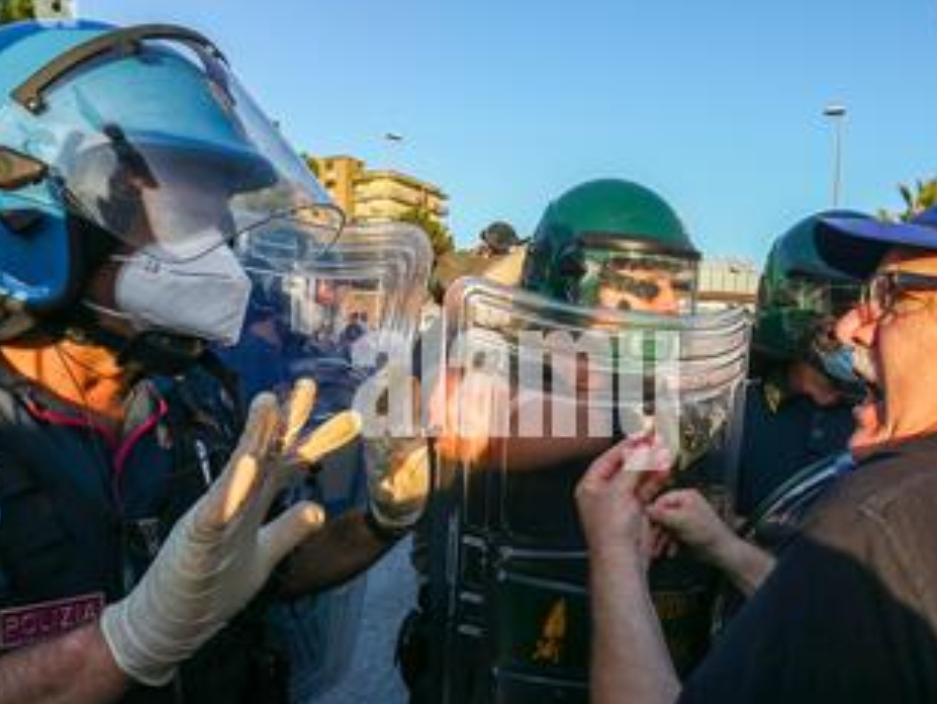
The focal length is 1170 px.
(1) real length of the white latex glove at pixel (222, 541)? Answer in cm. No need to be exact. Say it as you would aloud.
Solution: twenty-four centimetres
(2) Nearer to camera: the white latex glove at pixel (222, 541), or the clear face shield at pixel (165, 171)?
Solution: the white latex glove
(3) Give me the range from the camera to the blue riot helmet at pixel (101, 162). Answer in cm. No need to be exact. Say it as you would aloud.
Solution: ninety-five centimetres
